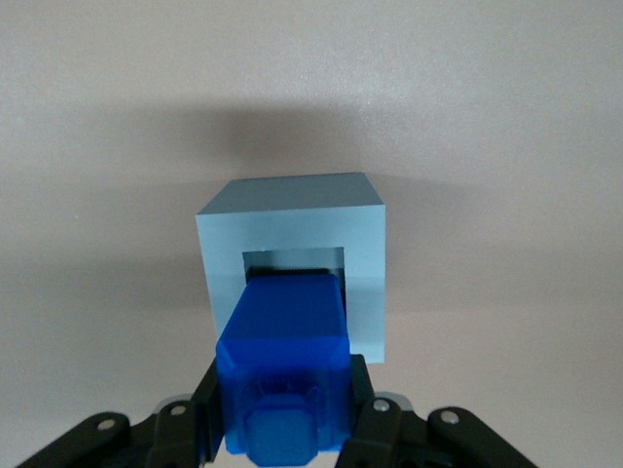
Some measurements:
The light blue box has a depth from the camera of 7.0 in.
